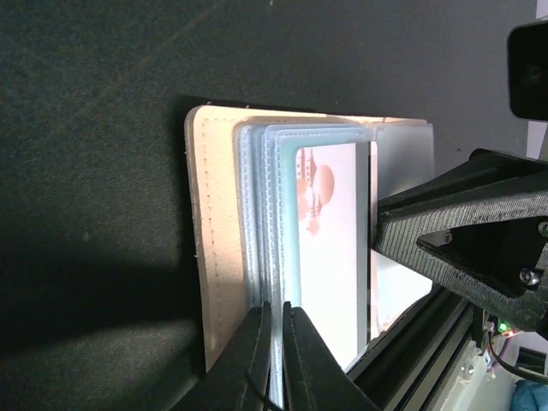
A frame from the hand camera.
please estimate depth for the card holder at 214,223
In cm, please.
around 8.5 centimeters
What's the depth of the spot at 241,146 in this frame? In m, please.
around 0.087 meters
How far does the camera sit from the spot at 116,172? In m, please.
around 0.071 meters
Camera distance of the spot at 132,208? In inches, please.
around 2.9 inches
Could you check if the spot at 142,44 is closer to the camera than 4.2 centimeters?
no
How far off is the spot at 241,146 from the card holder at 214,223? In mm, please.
around 21 millimeters
